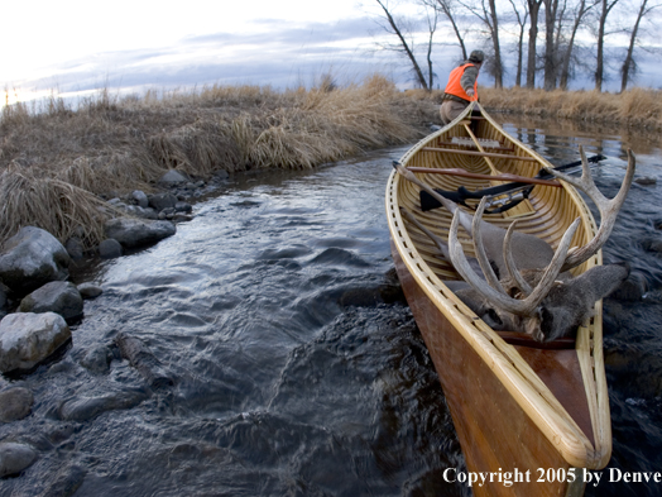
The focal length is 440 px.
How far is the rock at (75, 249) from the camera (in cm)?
492.2
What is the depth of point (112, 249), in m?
5.016
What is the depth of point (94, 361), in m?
3.117
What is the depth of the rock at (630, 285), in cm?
405.9
